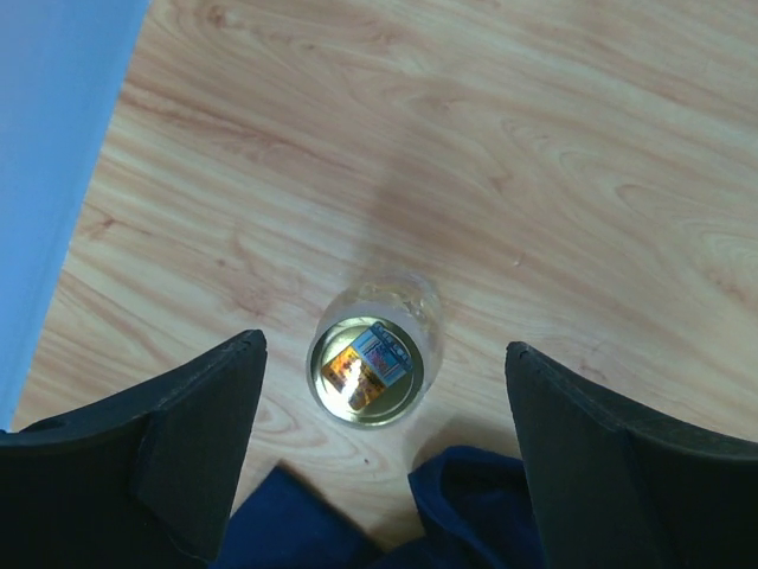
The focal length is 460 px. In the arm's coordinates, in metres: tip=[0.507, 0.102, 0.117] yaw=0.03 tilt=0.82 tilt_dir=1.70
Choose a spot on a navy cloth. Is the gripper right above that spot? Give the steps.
Navy cloth: pixel (469, 491)
Spot straight below the gripper: (383, 346)
Offset right in the picture ≈ 0.034 m
Offset up in the picture ≈ -0.083 m
Picture right, in the arm's axes = (cos(yaw), sin(yaw)) = (cos(0.03), sin(0.03)) = (1.000, 0.030)
Picture up, in the arm's axes = (-sin(yaw), cos(yaw)) = (-0.030, 1.000)
Move = offset right × picture right + offset up × picture up = 0.034 × (1.000, 0.030) + (-0.083) × (-0.030, 1.000) = (0.036, -0.082) m
Target = tip + move = (0.507, 0.102) + (0.036, -0.082) = (0.543, 0.020) m
Length of the move = √(0.036² + (-0.082)²) = 0.090 m
Lined up (within 0.02 m)? 0.090 ≥ 0.02, so no
